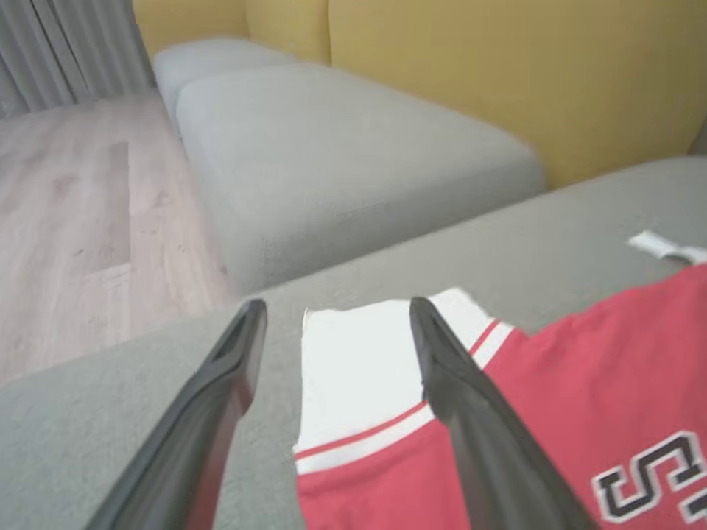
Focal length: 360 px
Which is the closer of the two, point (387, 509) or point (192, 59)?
point (387, 509)
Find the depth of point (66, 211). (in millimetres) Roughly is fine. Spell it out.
one thousand two hundred sixty-five millimetres
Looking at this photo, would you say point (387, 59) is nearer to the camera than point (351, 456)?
no
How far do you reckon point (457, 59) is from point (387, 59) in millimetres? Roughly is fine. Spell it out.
three hundred one millimetres
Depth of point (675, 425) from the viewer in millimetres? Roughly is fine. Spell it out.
one hundred ninety-four millimetres
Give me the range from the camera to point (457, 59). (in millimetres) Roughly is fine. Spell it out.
eight hundred forty-three millimetres
